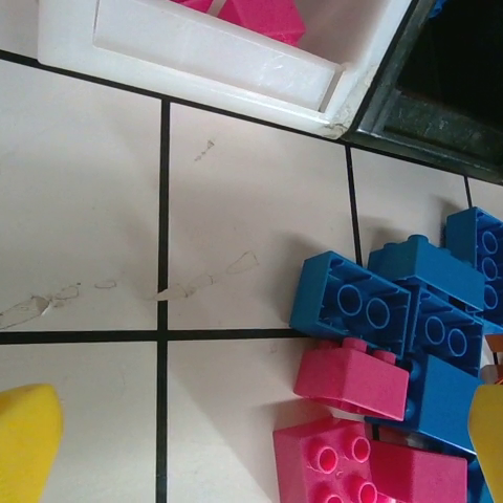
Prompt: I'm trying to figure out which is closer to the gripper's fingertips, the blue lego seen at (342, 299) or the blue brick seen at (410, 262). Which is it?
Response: the blue lego

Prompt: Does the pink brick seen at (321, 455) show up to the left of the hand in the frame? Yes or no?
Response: no

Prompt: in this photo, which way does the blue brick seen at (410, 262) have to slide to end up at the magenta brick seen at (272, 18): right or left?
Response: left

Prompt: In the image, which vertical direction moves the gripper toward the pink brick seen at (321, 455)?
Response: down

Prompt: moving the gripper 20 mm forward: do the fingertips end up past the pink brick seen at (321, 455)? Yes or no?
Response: no

